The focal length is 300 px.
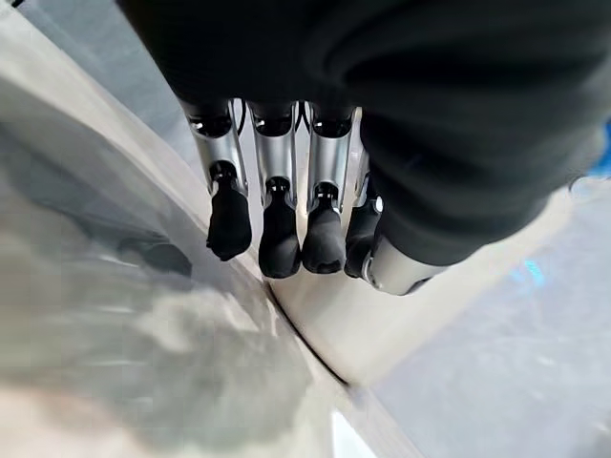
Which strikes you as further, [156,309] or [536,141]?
[156,309]

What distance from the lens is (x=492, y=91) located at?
1.79 inches

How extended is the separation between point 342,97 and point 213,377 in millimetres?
83

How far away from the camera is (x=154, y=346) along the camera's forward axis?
0.255 feet

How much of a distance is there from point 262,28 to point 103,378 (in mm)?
73

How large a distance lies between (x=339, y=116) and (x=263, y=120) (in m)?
0.031

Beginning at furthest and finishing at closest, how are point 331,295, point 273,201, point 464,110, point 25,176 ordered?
point 331,295
point 273,201
point 25,176
point 464,110

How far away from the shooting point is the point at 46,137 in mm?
104

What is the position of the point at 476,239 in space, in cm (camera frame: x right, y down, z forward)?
(4.0, -0.2, 7.3)

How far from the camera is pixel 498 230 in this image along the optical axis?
7.0 centimetres

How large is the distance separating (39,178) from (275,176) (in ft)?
0.266

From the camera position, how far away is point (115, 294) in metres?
0.079

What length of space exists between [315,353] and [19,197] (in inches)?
6.11

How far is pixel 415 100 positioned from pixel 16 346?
0.256 feet

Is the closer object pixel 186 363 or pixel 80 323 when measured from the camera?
pixel 80 323

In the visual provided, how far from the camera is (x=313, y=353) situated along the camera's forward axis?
0.183 meters

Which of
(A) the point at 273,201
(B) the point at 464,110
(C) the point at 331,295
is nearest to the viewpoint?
(B) the point at 464,110

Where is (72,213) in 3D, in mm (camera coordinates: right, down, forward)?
(-69, -10, 88)

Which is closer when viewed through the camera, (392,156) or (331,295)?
(392,156)

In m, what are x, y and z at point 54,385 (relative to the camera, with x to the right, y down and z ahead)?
(-0.043, 0.023, 0.050)

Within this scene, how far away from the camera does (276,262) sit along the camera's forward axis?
12.6 cm

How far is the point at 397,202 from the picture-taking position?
0.074m

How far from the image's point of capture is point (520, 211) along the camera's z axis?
6.4cm
